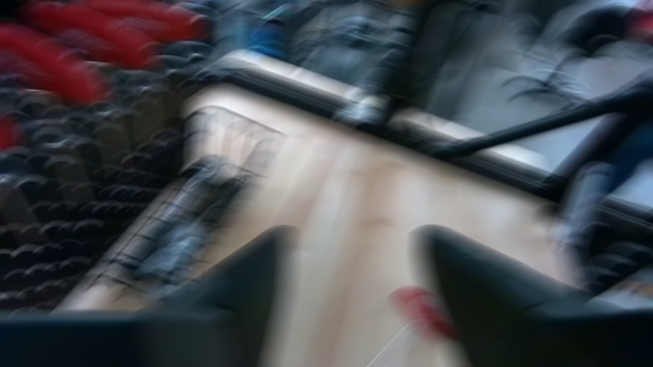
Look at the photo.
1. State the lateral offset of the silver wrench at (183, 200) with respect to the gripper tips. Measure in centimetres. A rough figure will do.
19 left
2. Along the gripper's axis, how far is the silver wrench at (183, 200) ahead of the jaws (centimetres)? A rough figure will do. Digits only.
28
